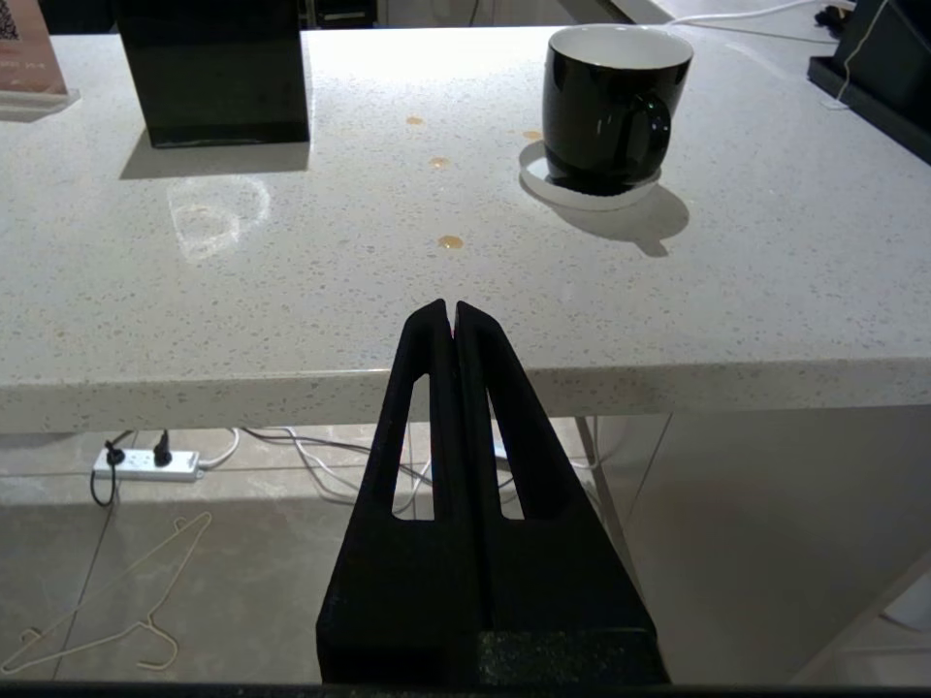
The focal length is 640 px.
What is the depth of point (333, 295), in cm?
37.9
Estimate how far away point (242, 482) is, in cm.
131.5
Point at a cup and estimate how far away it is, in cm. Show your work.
Pixel: (617, 64)
Opposite edges: (543, 102), (671, 116)
Size in the image = √((671 − 543)² + (116 − 102)²) = 129 px
True size ≈ 8.4 cm
Depth = focal length × true size ÷ size in the image = 640 × 8.4 ÷ 129 = 41.7 cm
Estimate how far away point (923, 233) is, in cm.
42.6
